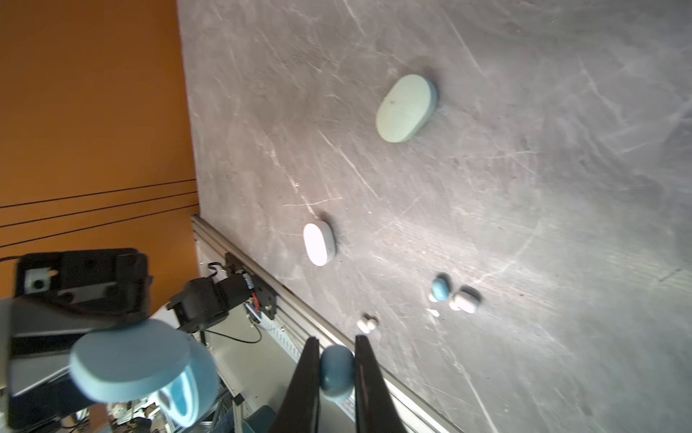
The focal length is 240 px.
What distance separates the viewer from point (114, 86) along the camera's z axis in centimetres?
51.6

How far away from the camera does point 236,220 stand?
54.4 cm

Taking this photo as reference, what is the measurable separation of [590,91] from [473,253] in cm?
13.9

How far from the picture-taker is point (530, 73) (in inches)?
7.07

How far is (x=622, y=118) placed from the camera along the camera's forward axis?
156 mm

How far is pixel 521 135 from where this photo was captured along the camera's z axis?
7.50 inches

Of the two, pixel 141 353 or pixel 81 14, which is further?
pixel 81 14

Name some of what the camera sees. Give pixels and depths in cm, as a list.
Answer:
- bud (337, 369): 8.2 cm
- case (131, 360): 11.4 cm

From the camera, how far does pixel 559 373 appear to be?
0.207 meters

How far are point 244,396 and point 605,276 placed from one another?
909mm

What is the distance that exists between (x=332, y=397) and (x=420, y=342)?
0.832 ft

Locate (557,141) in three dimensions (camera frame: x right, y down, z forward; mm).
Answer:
(161, -46, 178)

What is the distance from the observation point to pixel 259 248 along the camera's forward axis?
19.80 inches

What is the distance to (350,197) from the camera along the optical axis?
12.41 inches

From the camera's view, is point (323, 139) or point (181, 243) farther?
point (181, 243)

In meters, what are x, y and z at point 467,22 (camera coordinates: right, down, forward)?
(0.105, -0.143, 0.198)

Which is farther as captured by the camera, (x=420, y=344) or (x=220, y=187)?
(x=220, y=187)

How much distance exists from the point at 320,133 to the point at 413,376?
31.9cm
